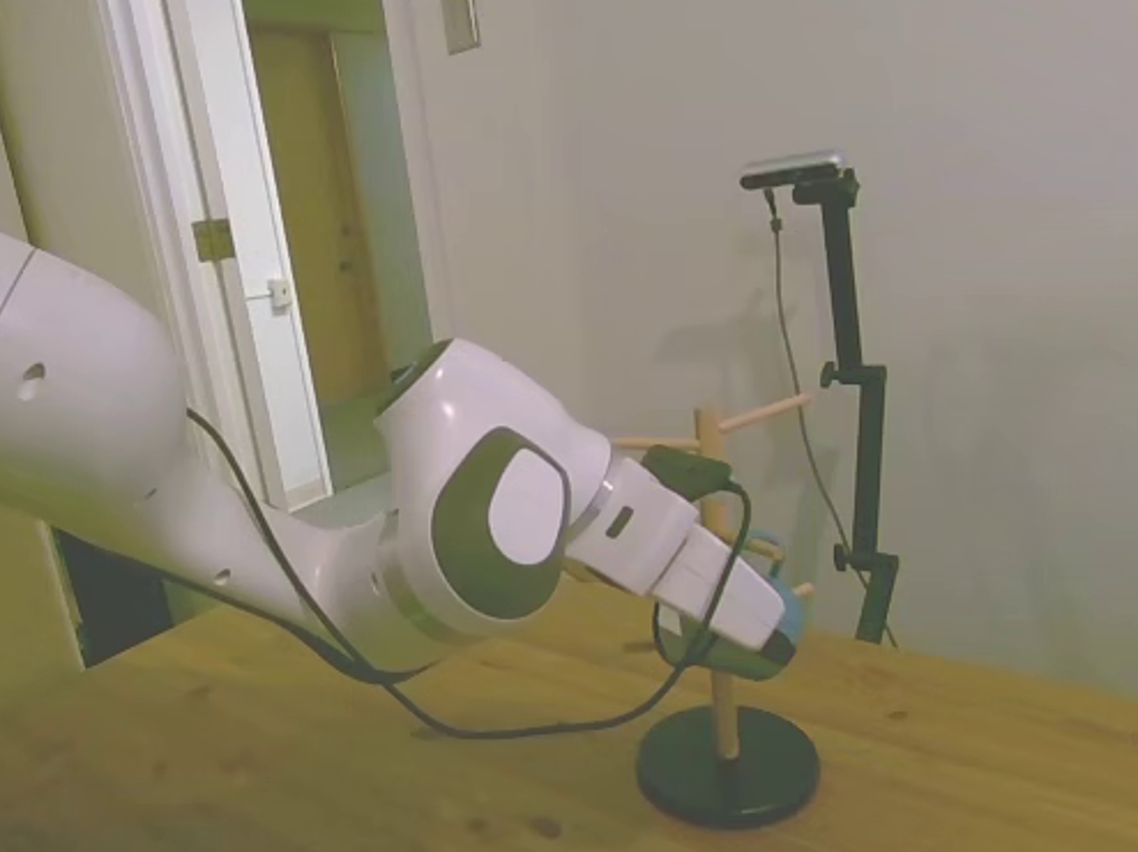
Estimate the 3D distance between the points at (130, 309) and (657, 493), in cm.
30.5
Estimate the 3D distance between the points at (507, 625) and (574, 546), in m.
0.095
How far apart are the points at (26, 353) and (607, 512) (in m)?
0.328
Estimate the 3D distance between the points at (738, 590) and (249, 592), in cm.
28.2
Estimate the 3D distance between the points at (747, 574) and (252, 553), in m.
0.286
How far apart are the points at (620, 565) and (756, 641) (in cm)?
9.2
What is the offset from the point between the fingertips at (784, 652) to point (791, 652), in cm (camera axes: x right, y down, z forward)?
0.2, -0.3, -1.1
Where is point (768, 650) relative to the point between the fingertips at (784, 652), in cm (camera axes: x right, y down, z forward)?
-1.8, -0.7, -2.2
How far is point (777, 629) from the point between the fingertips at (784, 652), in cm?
3.3
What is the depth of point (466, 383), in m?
0.523
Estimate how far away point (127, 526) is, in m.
0.441
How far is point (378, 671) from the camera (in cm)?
55.5
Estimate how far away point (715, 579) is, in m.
0.523
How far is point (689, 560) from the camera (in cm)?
52.7
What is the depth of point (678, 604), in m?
0.523
